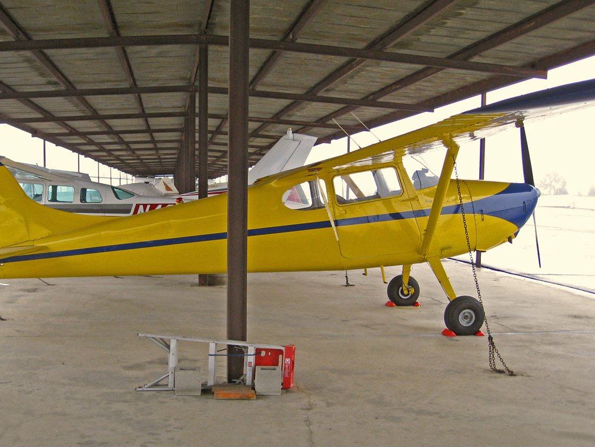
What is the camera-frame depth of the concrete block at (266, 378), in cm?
434.0
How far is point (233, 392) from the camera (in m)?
4.250
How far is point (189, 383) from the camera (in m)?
4.309
